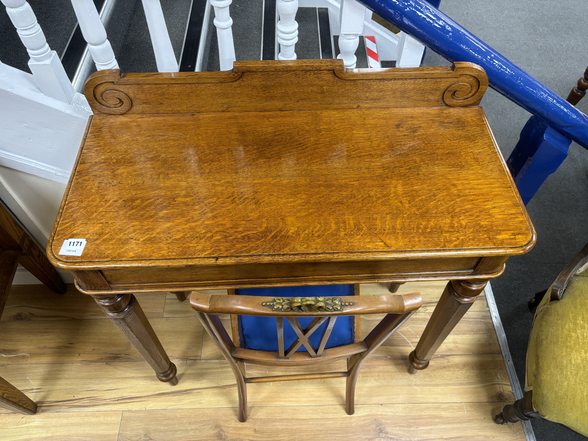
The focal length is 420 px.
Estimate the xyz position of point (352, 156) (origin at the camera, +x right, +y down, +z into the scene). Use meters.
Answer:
(0.16, -0.17, 1.14)

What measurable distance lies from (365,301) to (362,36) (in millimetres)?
1984

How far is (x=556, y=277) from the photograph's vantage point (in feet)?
6.52

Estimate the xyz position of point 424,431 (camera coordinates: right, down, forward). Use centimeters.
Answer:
(49, 79, 157)

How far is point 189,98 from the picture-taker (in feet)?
3.94

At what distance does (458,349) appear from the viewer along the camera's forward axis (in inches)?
68.7

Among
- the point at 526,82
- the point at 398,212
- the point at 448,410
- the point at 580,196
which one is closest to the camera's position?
the point at 398,212

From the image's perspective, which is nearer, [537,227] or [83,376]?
[83,376]

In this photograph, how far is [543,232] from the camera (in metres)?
2.22

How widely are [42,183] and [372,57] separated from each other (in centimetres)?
172

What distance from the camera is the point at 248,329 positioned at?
1290mm

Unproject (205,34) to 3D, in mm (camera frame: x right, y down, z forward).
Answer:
(-360, -756, 1709)

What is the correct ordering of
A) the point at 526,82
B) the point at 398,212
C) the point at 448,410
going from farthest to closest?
the point at 448,410 → the point at 526,82 → the point at 398,212

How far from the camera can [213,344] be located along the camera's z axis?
177 centimetres

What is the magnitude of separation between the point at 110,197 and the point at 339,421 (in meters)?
1.17

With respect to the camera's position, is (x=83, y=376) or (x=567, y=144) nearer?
(x=567, y=144)

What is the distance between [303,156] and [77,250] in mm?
605

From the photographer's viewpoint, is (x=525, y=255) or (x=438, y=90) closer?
(x=438, y=90)

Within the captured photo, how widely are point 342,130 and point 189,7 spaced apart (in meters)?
1.06

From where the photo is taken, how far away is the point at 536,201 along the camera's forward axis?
2.34 metres

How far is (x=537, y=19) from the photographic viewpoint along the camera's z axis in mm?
3294

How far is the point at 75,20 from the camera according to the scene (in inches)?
65.4

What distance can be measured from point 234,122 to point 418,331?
1.20 metres
